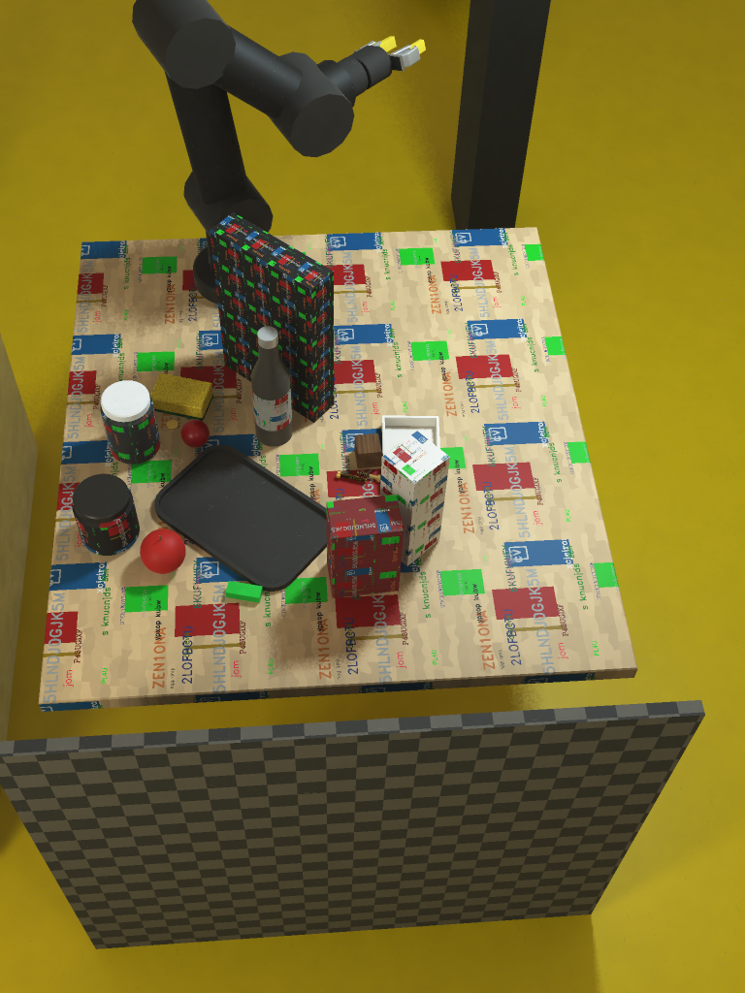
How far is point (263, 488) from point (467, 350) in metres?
0.450

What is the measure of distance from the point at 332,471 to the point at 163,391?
310mm

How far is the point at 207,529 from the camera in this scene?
1835 millimetres

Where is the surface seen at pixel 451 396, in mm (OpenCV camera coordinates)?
(132, -168, 2009)

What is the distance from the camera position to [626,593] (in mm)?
2514

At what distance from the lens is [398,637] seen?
1.738m

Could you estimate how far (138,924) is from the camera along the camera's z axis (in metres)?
1.975

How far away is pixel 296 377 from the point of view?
6.262 ft

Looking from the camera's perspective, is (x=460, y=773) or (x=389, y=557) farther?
(x=389, y=557)

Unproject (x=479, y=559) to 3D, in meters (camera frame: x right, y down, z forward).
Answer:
(0.162, 0.095, 1.821)

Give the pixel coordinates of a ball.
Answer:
[195,433]

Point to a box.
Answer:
[364, 545]

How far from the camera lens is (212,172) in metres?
1.902

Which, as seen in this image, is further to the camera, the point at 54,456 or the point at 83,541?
the point at 54,456

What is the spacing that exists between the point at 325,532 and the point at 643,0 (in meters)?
2.710

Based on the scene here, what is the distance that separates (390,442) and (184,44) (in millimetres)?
672

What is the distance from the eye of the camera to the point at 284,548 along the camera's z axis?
181.9cm

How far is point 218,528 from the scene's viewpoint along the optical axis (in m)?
1.837
